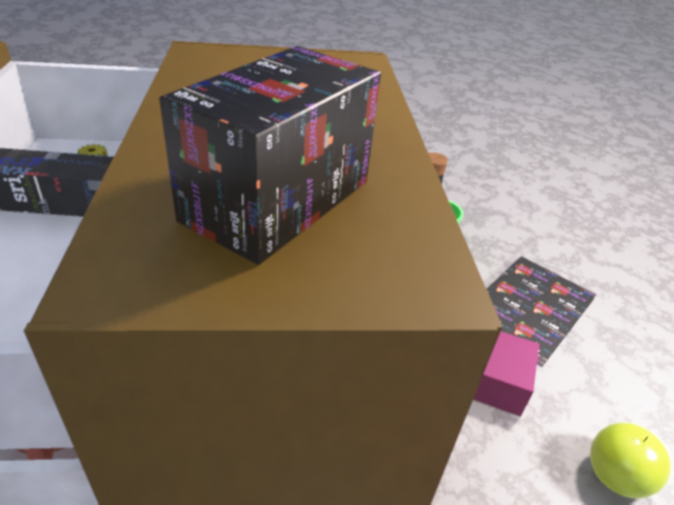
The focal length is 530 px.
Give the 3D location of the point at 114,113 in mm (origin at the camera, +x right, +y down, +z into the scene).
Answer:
(-253, -159, 600)

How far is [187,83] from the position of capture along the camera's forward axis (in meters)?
0.486

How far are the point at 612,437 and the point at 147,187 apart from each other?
0.533 metres

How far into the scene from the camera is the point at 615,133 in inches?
52.72

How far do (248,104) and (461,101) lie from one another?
4.114 feet

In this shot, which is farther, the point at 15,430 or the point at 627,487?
the point at 627,487

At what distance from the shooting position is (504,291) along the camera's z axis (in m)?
0.817

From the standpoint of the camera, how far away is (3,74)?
1.759ft

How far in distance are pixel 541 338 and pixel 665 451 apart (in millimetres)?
218

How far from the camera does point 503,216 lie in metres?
1.001

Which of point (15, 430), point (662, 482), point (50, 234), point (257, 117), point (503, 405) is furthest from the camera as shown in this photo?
point (503, 405)

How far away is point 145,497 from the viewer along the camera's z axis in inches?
13.91

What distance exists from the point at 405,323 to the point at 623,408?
549 mm

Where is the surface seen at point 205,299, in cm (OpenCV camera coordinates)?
(-6.8, 2.4, 27.3)

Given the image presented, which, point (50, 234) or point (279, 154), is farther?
point (50, 234)

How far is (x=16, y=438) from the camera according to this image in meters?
0.317

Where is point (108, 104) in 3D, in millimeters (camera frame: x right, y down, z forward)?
(-256, -166, 593)

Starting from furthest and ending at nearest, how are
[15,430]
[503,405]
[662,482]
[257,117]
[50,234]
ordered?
[503,405] → [662,482] → [50,234] → [15,430] → [257,117]

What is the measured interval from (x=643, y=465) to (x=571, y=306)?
29.7cm

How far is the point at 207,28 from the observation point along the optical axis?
1725 mm

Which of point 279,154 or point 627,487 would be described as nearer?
point 279,154

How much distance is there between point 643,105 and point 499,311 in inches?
42.69

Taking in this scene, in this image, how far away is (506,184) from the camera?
1.094 metres
